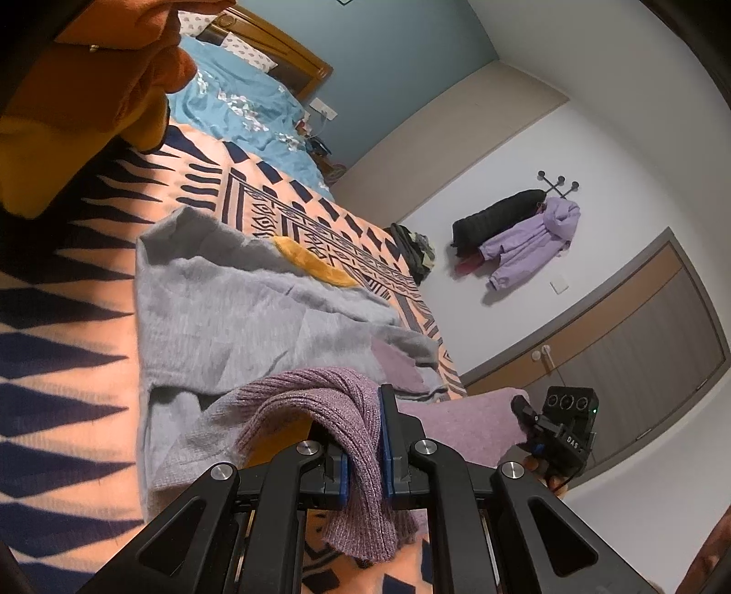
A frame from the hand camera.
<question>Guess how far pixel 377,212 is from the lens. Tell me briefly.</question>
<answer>Approximately 213.4 cm.</answer>
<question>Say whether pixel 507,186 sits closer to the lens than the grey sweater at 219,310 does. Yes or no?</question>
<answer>no</answer>
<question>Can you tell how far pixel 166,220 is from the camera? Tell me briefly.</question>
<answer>Maybe 17.4 cm.</answer>
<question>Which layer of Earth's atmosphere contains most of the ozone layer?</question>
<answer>The stratosphere</answer>
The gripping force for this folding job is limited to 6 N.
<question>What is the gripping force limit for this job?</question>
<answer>The gripping force is limited to 6 N.</answer>
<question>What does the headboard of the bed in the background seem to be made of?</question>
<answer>Brown wood</answer>
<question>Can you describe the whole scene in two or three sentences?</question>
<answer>A gripper is holding part of a garment over a bed covered with a boldly patterned orange and dark blue cloth. Another gripper is visible on the right, and more folded fabric sits at the upper left. In the background there is a second bed with blue bedding, some clothes hanging on a white wall, and a door.</answer>
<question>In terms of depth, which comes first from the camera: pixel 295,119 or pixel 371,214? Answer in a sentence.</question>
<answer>Pixel 295,119 is closer.</answer>
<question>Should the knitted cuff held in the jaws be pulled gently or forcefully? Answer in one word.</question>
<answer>Gently</answer>
